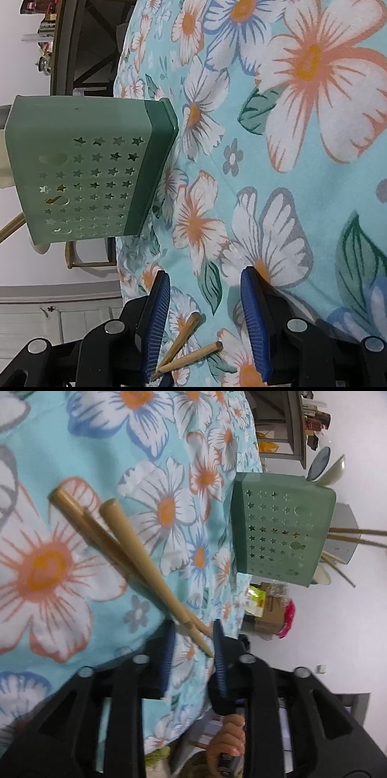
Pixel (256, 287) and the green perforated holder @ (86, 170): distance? My estimate is 7.1 inches.
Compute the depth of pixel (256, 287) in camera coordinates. About 3.8 inches from the camera.
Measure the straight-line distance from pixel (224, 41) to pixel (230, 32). It's about 0.3 inches.
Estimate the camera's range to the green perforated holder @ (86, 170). Close to 8.7 inches.
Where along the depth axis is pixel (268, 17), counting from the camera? The camera is 3.7 inches from pixel (268, 17).
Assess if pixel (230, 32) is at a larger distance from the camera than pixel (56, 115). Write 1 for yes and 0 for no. 0
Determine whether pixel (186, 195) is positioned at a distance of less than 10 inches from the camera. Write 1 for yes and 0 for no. 1
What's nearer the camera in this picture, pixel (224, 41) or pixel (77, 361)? Pixel (77, 361) is nearer.
